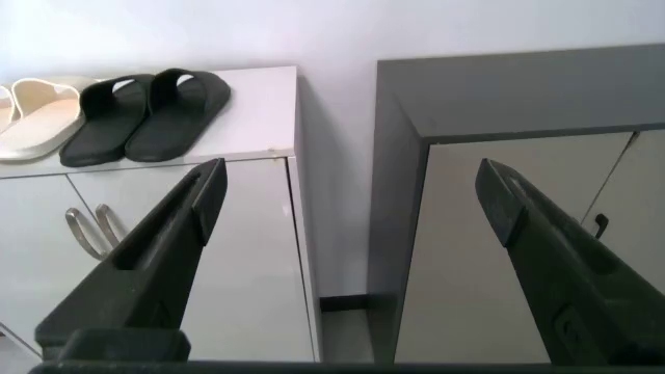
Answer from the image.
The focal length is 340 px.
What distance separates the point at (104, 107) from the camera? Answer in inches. 18.2 inches
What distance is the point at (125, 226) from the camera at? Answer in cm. 44.2 centimeters
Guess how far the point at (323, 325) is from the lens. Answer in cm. 91.7 centimeters
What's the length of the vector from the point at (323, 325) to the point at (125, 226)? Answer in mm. 629 millimeters
